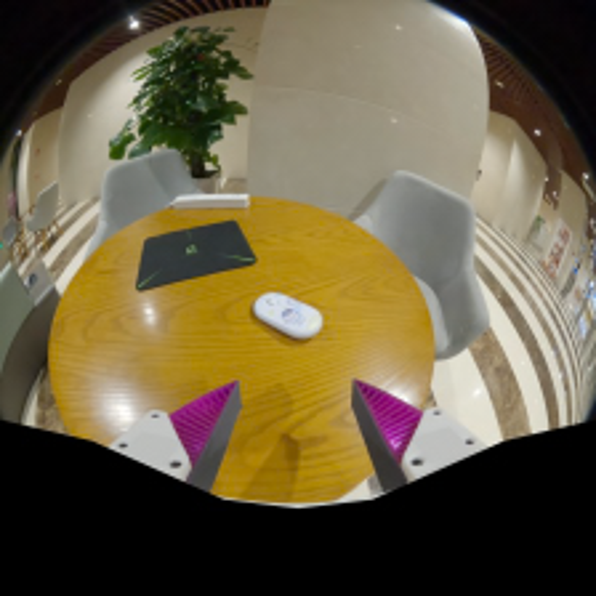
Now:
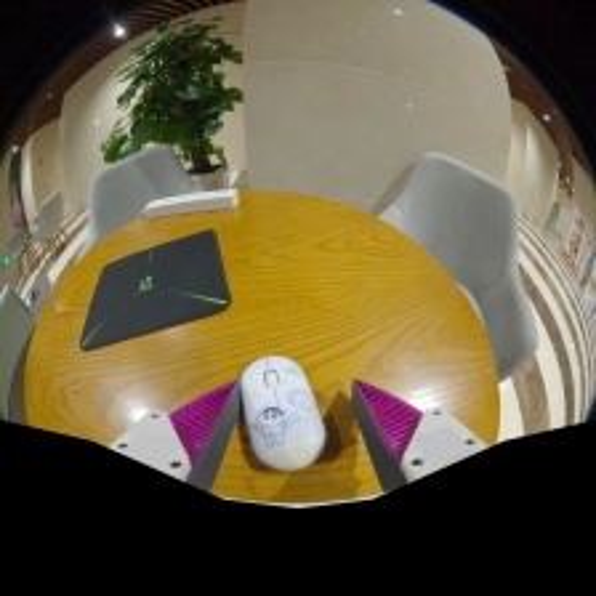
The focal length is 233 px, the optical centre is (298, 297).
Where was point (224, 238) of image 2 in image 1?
[243, 226]
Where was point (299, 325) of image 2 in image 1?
[298, 273]
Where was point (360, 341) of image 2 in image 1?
[334, 282]
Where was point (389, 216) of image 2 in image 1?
[361, 222]
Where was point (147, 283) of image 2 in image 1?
[192, 249]
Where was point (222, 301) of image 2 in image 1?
[250, 259]
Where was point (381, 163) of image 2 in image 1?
[358, 179]
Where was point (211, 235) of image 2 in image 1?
[234, 223]
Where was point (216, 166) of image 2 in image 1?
[211, 172]
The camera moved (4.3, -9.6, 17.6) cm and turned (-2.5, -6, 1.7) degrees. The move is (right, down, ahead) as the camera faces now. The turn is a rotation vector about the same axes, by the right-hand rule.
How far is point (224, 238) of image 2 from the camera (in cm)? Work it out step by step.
Same point in image 1: (243, 226)
Lens distortion: small
Without the rotation = (243, 226) rotated by (2.5, 6, -1.7) degrees = (265, 218)
Parallax in x = 265 - 224 = 41 px
Pixels from centre = 265 - 298 = -33 px
Depth = (focal length × move right - pixels from centre × move ahead) / parallax = (233 × 4.3 - (-33) × 17.6) / 41 = (1001.9 - (-580.8)) / 41 = 1582.7 / 41 = 38.6 cm
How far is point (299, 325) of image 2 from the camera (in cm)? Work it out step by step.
Same point in image 1: (298, 273)
Lens distortion: small
Without the rotation = (298, 273) rotated by (2.5, 6, -1.7) degrees = (322, 262)
Parallax in y = 262 - 325 = -63 px
Pixels from centre = 262 - 297 = -35 px
Depth = (focal length × move down - pixels from centre × move ahead) / parallax = (233 × (-9.6) - (-35) × 17.6) / (-63) = (-2236.8 - (-616)) / (-63) = -1620.8 / (-63) = 25.7 cm
